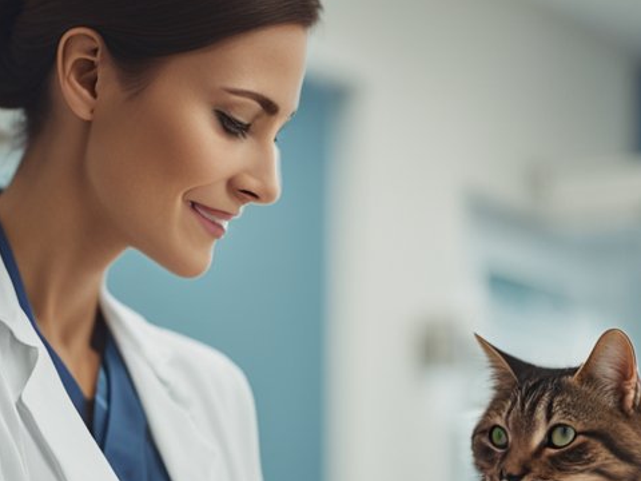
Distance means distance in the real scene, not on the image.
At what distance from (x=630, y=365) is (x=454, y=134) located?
337 centimetres

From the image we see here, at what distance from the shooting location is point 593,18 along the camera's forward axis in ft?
16.2

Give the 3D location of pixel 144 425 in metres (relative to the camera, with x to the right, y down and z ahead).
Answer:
(-0.17, 0.18, 1.52)

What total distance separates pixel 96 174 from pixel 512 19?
344 cm

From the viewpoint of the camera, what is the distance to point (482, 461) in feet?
3.94

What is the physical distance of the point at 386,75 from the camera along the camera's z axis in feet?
13.9

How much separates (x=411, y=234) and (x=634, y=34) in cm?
129

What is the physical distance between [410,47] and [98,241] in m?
2.94

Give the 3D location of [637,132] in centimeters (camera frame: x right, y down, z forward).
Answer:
(109, -37, 538)

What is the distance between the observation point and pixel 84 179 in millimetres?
1503

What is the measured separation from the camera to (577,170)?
188 inches

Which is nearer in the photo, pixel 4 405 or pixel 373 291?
pixel 4 405

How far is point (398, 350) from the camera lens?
13.7 feet

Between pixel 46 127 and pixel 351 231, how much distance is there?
2.58 metres

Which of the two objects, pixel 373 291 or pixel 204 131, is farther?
pixel 373 291

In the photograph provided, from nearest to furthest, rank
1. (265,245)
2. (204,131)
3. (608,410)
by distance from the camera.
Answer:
1. (608,410)
2. (204,131)
3. (265,245)

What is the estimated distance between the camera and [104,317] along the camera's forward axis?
1596 mm

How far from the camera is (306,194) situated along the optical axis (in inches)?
159

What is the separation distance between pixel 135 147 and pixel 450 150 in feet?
10.1

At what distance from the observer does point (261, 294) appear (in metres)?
3.89

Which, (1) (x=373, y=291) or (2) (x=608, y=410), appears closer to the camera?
(2) (x=608, y=410)

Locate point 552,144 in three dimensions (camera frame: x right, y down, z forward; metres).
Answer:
(0.73, -0.30, 4.95)

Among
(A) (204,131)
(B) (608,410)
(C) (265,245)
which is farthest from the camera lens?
(C) (265,245)
